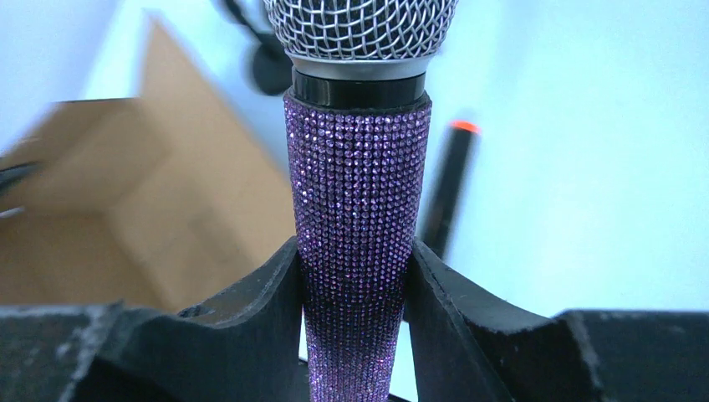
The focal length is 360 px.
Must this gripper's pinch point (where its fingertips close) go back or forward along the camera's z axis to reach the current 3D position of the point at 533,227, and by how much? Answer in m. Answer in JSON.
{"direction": "forward", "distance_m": 0.259}

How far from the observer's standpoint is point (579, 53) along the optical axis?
433 millimetres

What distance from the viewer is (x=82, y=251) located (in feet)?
1.440

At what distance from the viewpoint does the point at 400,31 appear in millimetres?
80

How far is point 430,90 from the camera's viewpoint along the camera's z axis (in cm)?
47.5

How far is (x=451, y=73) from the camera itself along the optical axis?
0.472m

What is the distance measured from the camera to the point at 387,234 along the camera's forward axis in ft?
0.349

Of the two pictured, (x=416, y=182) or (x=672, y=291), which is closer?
(x=416, y=182)

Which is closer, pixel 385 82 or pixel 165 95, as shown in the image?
pixel 385 82

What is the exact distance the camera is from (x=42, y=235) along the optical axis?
41.9 cm

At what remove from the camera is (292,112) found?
9.5 cm

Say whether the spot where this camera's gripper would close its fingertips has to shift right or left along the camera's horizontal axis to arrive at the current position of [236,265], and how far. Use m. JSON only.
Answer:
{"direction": "left", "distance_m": 0.148}

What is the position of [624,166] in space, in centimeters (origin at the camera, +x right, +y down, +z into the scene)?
(29.6, -4.0, 39.5)

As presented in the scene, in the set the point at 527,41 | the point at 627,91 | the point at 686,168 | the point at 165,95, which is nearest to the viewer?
the point at 165,95

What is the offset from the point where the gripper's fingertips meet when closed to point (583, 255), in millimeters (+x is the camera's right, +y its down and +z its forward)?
(246, 41, 239)

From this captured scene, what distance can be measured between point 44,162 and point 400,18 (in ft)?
1.444

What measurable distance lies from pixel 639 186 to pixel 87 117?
1.920 ft

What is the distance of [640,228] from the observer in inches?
14.93

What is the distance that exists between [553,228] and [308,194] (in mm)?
381

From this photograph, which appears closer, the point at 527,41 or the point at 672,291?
the point at 672,291

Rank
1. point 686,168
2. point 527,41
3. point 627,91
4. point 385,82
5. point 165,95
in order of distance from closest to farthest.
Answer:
point 385,82
point 165,95
point 686,168
point 627,91
point 527,41

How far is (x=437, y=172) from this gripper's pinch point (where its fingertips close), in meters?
0.314

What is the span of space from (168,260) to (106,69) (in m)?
0.428

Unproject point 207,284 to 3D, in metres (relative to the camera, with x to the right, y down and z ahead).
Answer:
(-0.188, 0.103, 0.450)

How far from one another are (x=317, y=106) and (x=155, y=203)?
0.471 metres

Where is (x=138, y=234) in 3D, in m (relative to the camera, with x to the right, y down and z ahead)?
(-0.298, 0.044, 0.485)

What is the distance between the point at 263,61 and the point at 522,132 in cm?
38.3
